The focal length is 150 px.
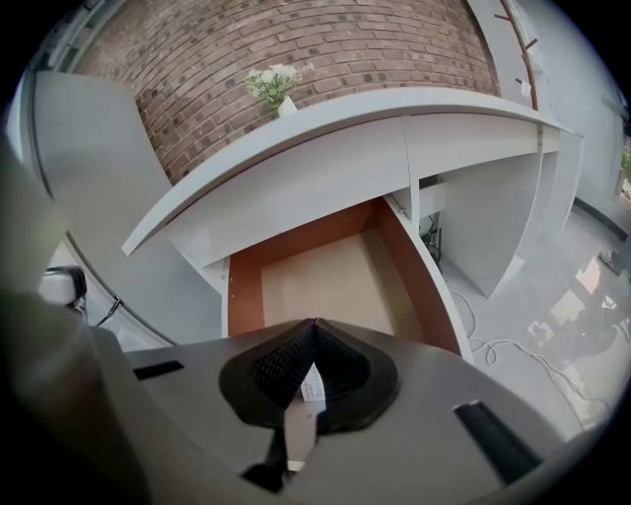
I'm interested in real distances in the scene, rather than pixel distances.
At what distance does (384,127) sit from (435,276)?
6.71 inches

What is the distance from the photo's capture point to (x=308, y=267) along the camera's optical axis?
307 millimetres

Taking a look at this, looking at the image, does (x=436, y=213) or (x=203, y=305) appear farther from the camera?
(x=436, y=213)

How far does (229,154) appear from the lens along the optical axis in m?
0.08

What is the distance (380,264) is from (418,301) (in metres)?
0.09

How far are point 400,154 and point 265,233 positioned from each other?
7.05 inches

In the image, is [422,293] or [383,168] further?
[422,293]

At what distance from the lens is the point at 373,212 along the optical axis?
26.8 centimetres

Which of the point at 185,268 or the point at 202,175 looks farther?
the point at 185,268

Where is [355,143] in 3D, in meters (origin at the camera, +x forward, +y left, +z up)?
(0.126, -0.039, 0.104)

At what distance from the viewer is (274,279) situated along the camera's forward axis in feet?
1.04

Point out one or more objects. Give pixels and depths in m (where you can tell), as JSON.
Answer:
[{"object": "brick wall", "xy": [324, 59]}, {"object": "single open drawer", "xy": [324, 280], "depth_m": 0.284}]

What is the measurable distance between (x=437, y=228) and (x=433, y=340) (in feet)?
2.71

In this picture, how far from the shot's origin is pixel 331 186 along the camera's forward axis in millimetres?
151

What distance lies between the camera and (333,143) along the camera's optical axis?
125 mm

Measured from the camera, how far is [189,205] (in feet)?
0.47

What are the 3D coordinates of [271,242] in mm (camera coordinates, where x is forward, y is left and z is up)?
(290, 88, 14)

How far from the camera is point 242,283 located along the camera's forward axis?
25.7cm
